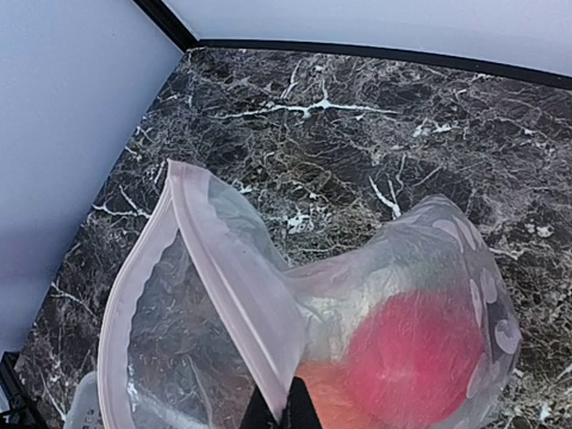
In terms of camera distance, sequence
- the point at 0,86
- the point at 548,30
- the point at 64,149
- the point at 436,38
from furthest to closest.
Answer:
the point at 64,149, the point at 0,86, the point at 436,38, the point at 548,30

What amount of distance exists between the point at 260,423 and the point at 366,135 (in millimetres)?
423

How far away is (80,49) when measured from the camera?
60.7 cm

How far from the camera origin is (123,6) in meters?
0.641

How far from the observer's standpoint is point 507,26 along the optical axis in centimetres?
37.2

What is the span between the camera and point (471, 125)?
405 millimetres

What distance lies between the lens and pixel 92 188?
2.333 feet

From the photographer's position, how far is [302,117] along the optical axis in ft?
1.703

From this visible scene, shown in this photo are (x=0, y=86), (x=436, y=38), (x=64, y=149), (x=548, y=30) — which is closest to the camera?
(x=548, y=30)

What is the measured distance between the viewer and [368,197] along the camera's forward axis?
431 millimetres

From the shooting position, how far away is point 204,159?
571mm

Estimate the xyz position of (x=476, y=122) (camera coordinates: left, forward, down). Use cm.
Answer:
(-20.7, 40.4, -9.8)

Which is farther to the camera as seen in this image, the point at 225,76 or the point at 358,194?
the point at 225,76

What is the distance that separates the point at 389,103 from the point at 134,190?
41.0cm

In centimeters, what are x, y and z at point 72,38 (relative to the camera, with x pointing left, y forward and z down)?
(36.8, 58.9, -29.7)

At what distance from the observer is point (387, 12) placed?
17.80 inches

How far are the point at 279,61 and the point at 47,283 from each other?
58.4cm

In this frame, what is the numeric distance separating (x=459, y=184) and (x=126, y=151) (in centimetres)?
54.5

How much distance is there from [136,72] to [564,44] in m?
0.700

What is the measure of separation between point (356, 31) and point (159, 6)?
39.5 cm

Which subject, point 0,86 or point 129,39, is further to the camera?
point 129,39

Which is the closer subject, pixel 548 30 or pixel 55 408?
pixel 548 30

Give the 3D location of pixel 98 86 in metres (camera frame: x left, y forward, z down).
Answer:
(0.339, 0.658, -0.228)
